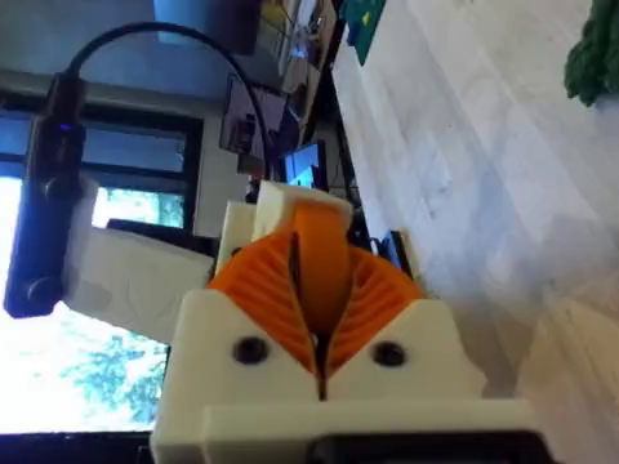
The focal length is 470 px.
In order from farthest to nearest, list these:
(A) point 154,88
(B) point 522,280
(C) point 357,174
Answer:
1. (A) point 154,88
2. (C) point 357,174
3. (B) point 522,280

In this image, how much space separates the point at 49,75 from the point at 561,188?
11.342 feet

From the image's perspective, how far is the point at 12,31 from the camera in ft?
8.985

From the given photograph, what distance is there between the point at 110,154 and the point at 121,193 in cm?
29.6

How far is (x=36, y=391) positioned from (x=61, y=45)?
1996 mm

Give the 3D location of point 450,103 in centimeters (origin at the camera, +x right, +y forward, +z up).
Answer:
(12.5, 41.4, 11.4)

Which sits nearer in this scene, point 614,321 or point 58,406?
point 614,321

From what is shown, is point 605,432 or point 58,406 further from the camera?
point 58,406

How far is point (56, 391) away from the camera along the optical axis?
96.22 inches

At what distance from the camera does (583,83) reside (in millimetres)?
237

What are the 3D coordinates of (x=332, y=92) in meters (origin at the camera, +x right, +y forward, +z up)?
(0.066, 1.388, 0.414)

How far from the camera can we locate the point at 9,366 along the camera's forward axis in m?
2.424

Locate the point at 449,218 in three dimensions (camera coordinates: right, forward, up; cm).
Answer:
(11.9, 40.0, 1.2)

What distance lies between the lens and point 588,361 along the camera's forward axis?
248mm

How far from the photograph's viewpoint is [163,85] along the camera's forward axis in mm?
3214

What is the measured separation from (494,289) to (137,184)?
10.282ft

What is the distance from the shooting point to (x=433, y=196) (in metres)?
0.429

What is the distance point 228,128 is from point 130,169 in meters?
1.566

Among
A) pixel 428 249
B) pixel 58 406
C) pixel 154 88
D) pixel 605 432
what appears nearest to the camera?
pixel 605 432

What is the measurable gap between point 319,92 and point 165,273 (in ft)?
3.925

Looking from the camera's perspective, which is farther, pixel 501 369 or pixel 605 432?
pixel 501 369

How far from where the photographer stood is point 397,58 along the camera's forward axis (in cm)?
53.9

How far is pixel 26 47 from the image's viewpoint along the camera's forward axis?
2842 millimetres
